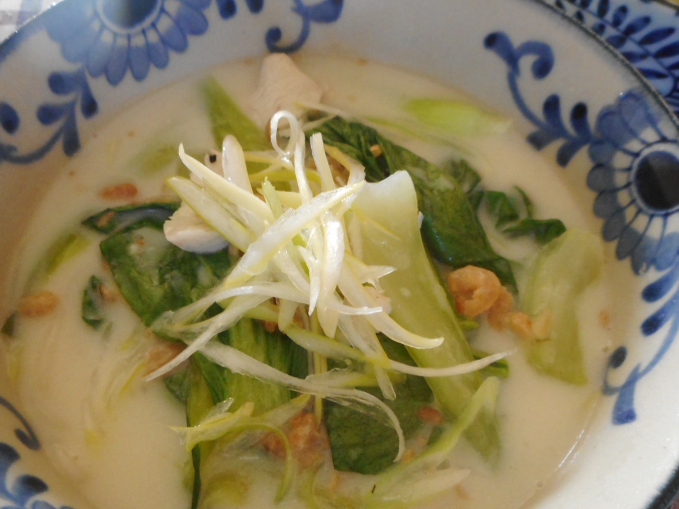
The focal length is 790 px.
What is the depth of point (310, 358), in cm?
16.0
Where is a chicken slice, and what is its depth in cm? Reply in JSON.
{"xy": [282, 89], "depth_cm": 19.6}
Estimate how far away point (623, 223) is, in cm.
17.1
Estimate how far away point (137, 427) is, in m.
0.155
